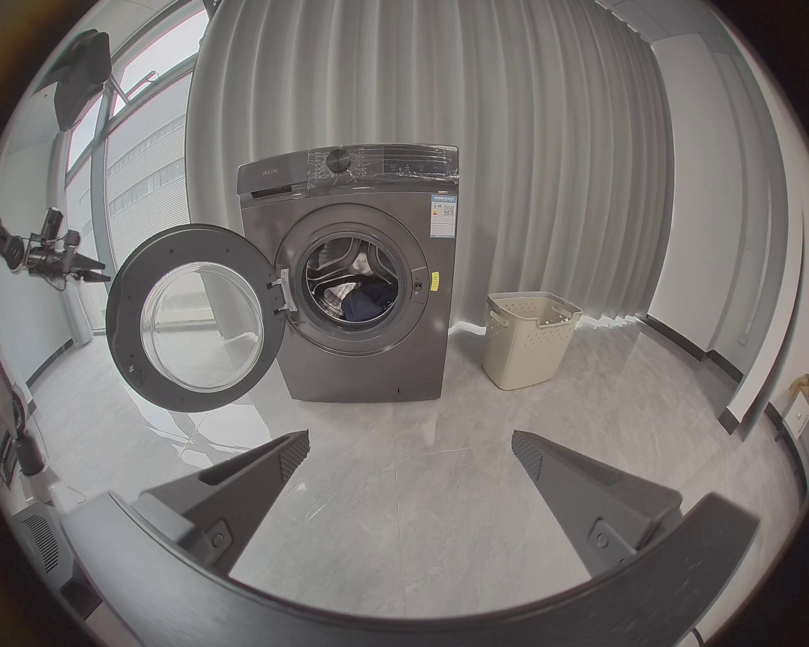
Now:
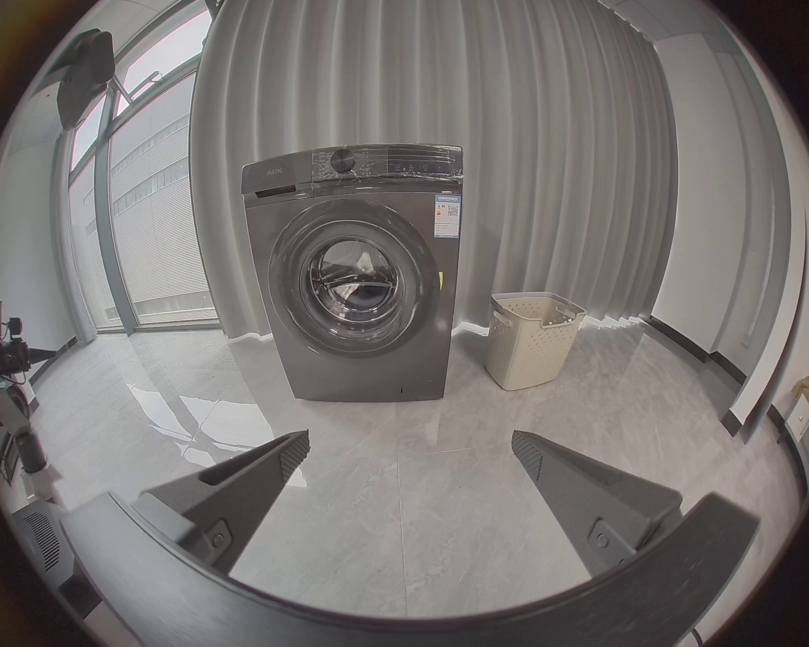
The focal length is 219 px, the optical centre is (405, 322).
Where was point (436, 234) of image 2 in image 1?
[432, 234]
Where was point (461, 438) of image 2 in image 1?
[458, 438]
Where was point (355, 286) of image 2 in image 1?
[352, 286]
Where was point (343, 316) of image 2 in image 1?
[339, 317]
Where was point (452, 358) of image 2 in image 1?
[449, 358]
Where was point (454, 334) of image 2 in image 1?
[450, 333]
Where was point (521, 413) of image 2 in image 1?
[518, 412]
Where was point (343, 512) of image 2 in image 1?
[341, 513]
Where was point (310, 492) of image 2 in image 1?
[308, 493]
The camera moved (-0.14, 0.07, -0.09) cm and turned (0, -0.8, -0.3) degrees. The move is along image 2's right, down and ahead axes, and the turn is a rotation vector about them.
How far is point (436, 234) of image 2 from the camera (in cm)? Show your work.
Same point in image 1: (432, 234)
Lens distortion: small
Without the rotation = (432, 234) rotated by (0, 0.8, 0.3) degrees = (436, 234)
Disparity in x = 436 - 436 = 0 px, too small to triangulate
Depth: about 53.8 cm
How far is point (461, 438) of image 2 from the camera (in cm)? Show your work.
Same point in image 1: (458, 438)
Lens distortion: too large to triangulate
Depth: about 66.5 cm
